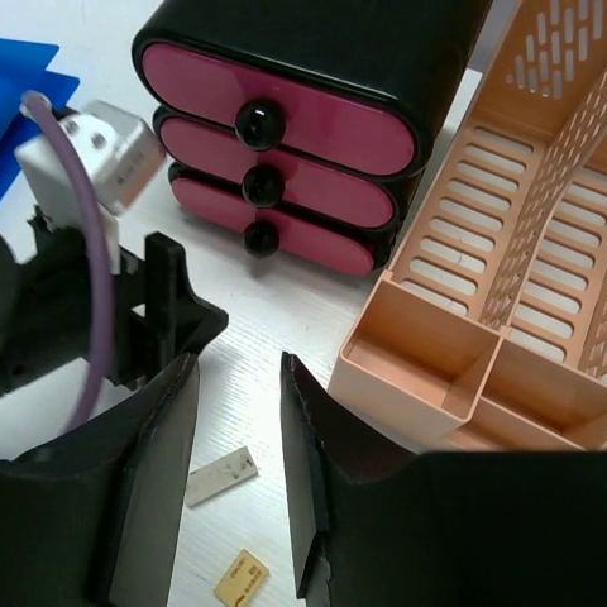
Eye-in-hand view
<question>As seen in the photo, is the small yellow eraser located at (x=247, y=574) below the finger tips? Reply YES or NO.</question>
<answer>YES.</answer>
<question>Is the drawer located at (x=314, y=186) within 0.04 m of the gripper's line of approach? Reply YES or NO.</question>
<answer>NO.</answer>
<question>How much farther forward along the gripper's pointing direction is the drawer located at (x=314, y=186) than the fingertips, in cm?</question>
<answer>The forward offset of the drawer located at (x=314, y=186) from the gripper's fingertips along the gripper's pointing direction is 19.7 cm.</answer>
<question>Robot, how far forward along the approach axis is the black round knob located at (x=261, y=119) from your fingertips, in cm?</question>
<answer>For the fingertips to be even with the black round knob located at (x=261, y=119), the arm must advance 18.4 cm.</answer>
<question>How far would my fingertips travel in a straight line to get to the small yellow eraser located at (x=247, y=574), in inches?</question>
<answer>The gap from the gripper tips to the small yellow eraser located at (x=247, y=574) is around 9.1 in.</answer>
